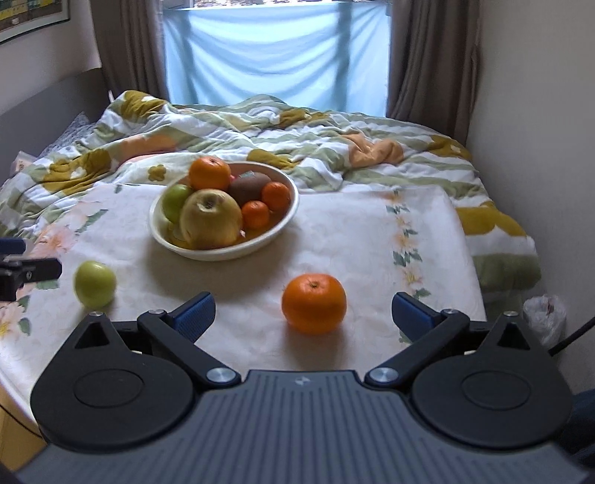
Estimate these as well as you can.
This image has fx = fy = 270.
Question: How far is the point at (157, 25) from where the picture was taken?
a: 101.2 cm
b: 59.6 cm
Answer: a

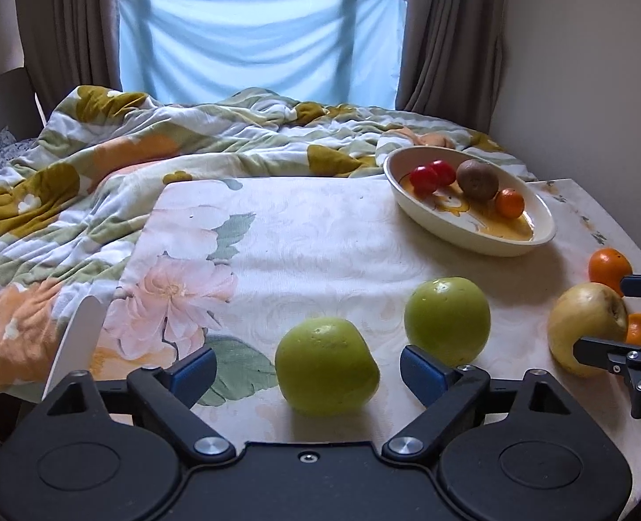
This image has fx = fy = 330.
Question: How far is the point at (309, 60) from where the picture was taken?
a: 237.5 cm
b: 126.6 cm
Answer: b

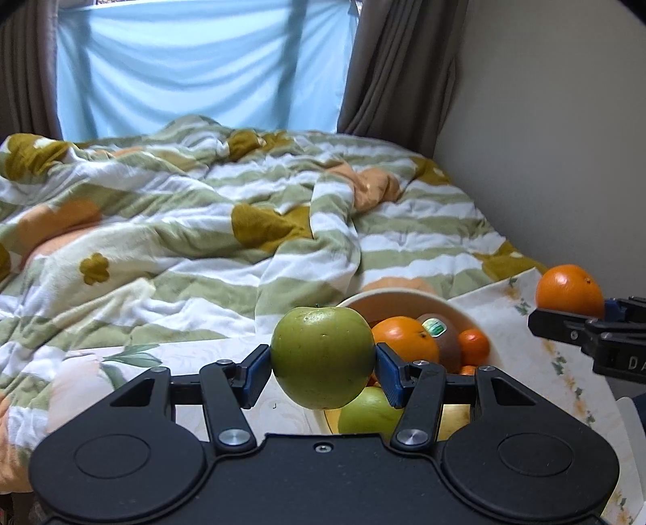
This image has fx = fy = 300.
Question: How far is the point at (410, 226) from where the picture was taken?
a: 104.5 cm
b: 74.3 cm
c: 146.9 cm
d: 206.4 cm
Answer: b

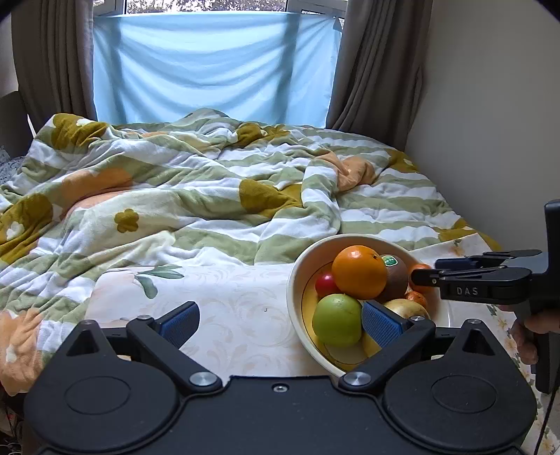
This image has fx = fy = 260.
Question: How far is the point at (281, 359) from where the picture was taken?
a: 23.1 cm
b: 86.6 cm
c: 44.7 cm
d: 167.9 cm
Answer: a

